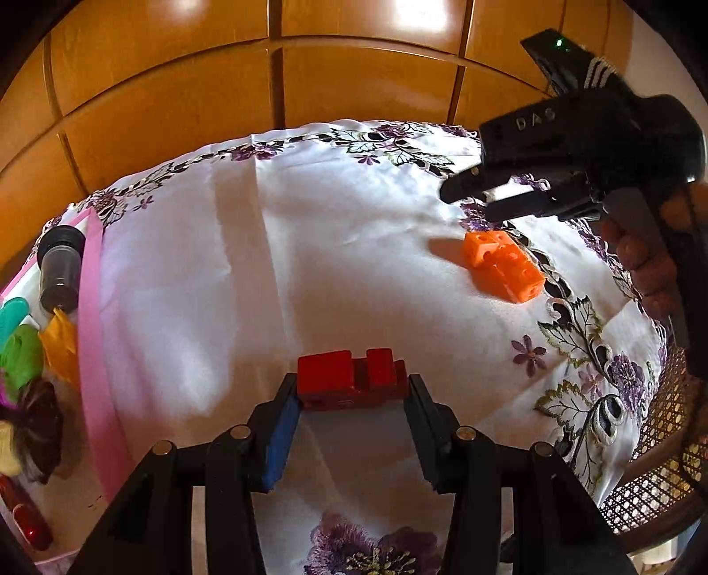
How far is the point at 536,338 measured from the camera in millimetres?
150

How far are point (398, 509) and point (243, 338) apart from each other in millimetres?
113

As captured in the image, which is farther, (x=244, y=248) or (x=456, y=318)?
(x=244, y=248)

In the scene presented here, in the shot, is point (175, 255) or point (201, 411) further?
point (175, 255)

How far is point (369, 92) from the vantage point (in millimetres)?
381

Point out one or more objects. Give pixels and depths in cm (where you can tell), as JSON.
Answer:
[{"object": "pink tray", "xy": [94, 354]}, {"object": "white embroidered tablecloth", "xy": [309, 266], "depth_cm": 17.3}, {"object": "cane chair", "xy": [656, 477]}, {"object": "dark cylinder", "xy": [60, 270]}]

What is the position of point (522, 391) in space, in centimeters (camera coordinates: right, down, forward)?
(9.7, 4.6, 12.7)

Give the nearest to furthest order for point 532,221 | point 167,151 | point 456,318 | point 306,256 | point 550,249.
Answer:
1. point 456,318
2. point 306,256
3. point 550,249
4. point 532,221
5. point 167,151

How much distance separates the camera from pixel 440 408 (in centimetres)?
8.9

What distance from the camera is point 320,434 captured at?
4.38 inches

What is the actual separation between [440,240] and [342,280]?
3.55 inches

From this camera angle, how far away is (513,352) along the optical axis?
0.468ft

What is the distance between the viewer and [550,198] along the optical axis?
5.71 inches

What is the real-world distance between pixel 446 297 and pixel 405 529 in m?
0.134

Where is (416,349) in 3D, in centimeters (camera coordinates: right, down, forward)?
(3.4, 2.2, 14.2)

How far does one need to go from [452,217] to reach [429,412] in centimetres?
19.3

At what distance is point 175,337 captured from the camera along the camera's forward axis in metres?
0.132

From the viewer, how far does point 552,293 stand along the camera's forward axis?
0.176m
